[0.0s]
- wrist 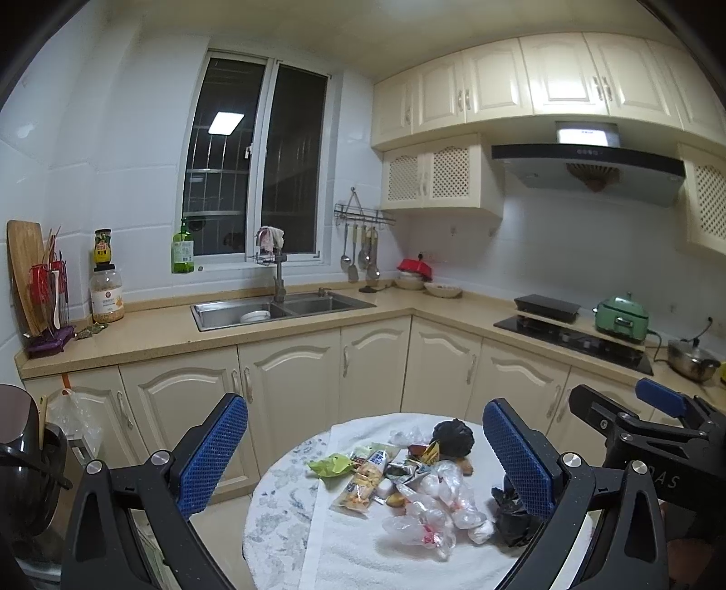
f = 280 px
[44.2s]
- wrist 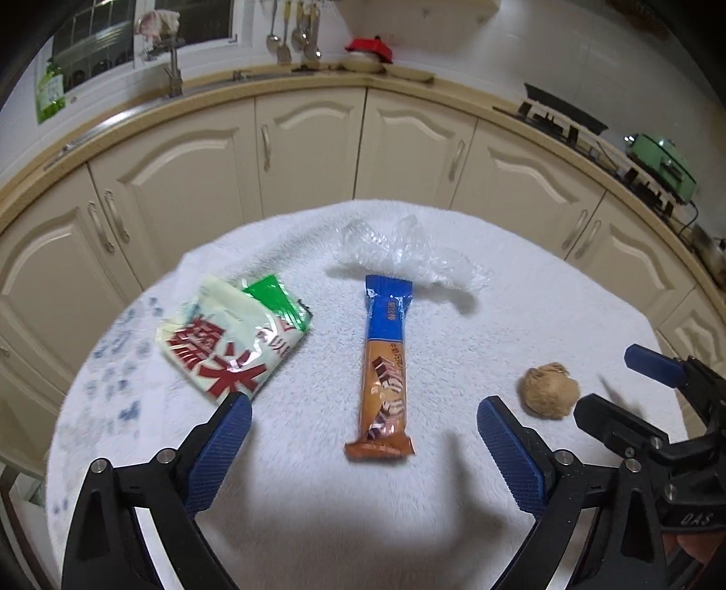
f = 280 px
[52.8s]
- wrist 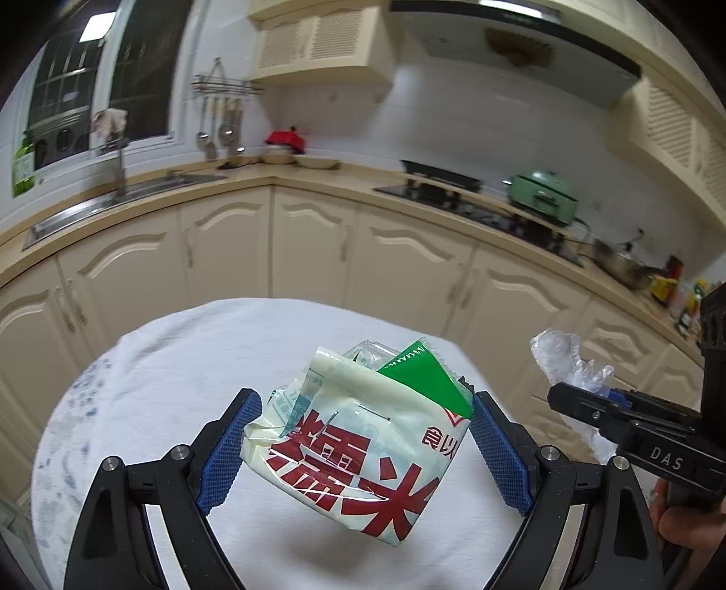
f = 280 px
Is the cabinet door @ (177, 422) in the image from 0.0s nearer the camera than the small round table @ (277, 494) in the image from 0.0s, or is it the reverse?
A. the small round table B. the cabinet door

A

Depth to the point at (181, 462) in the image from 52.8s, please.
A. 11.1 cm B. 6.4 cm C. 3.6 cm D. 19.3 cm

B

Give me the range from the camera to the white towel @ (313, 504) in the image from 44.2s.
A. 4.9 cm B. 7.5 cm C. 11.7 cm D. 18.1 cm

C

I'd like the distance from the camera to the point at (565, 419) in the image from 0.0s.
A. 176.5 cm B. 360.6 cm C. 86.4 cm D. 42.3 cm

C

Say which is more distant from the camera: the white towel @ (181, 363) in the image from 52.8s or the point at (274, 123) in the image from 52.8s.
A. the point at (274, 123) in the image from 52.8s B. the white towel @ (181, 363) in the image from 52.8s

A

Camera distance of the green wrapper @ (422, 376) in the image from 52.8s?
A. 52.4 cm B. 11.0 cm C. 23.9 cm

B

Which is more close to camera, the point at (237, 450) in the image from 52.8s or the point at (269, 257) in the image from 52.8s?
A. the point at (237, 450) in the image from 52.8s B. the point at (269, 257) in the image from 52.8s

A

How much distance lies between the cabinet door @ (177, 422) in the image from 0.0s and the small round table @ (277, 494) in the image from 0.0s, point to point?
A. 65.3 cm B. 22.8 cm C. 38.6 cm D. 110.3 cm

A

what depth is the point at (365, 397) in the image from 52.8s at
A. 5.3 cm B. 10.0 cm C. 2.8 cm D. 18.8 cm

B

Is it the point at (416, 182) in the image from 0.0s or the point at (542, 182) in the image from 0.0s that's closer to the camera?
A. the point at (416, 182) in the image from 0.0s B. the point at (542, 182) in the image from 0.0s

B

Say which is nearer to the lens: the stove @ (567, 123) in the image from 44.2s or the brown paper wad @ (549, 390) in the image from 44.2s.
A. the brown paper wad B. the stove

A

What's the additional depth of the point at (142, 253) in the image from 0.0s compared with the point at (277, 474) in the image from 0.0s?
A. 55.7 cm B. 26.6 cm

A

